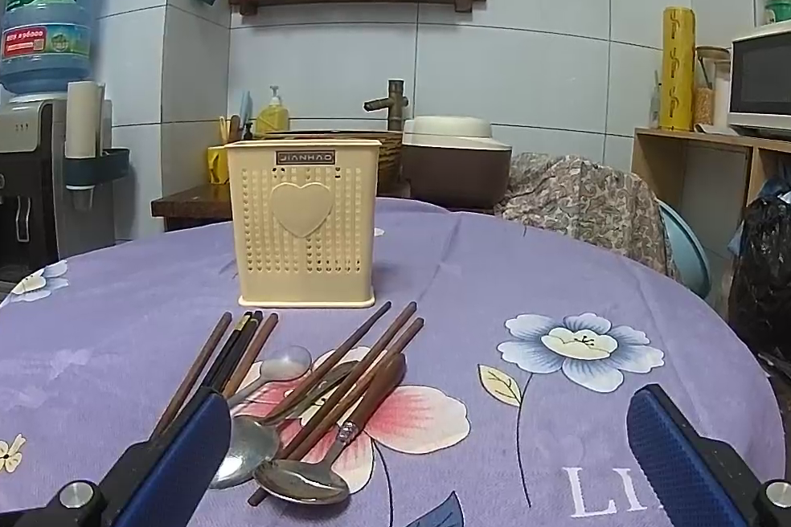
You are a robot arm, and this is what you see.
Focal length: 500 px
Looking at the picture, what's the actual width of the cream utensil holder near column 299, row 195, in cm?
13.0cm
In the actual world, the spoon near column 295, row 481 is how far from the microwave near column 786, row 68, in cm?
111.3cm
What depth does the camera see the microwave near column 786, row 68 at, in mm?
789mm
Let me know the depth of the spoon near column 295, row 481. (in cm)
21.4cm
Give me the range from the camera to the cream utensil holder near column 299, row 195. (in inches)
17.0in
